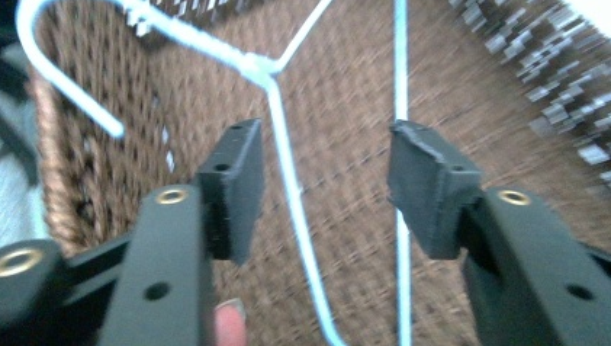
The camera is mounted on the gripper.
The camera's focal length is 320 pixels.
range to pixel [338, 274] (cm): 19.1
pixel [67, 74]–pixel [147, 47] distance (cm): 13.8
pixel [81, 64] depth estimate (cm): 15.3
estimated depth of pixel [245, 55] (cm): 25.4
